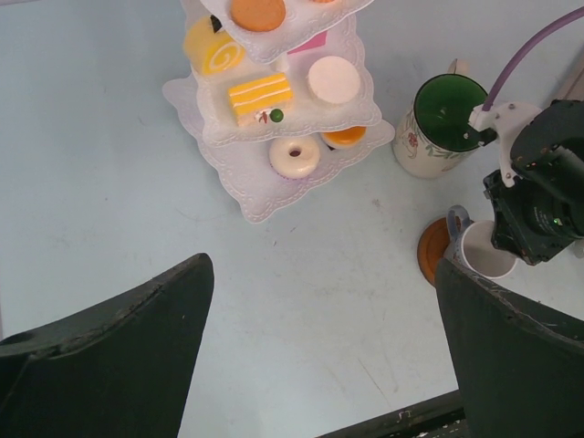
In camera coordinates, the green-lined mug at (x=441, y=114) has a depth of 46.9 cm.
Depth-wise, of point (x=506, y=109) and point (x=78, y=214), the nearer is point (x=506, y=109).
The camera depth at point (x=561, y=395) is 6.8 cm.
Between the three-tier stand at (x=247, y=196) and the green-lined mug at (x=441, y=114), the distance is 26.9 cm.
From the camera's viewpoint, the closer of the three-tier stand at (x=247, y=196) and point (x=142, y=311) is point (x=142, y=311).
